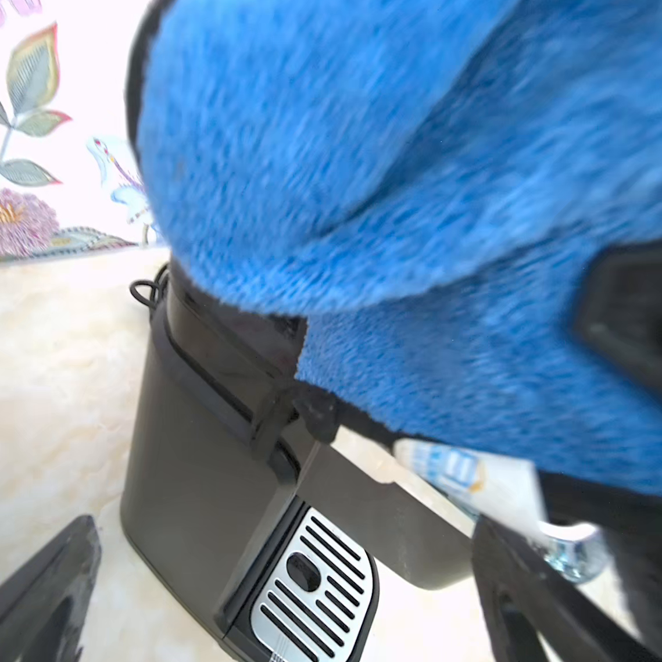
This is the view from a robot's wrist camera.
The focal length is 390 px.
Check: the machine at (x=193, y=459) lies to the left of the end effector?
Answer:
Yes
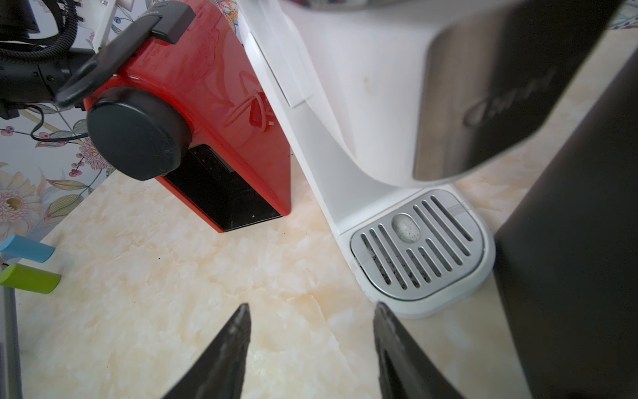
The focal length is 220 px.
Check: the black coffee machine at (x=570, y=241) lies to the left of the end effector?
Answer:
No
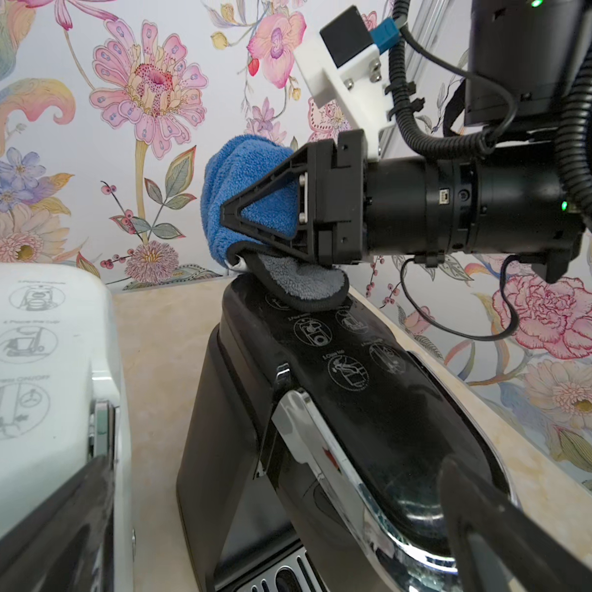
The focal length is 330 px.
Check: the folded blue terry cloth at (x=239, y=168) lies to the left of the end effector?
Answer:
Yes
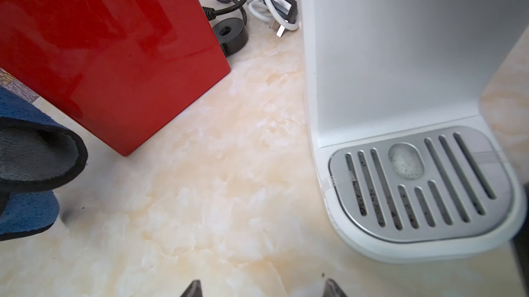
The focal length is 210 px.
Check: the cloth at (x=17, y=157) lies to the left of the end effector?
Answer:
Yes
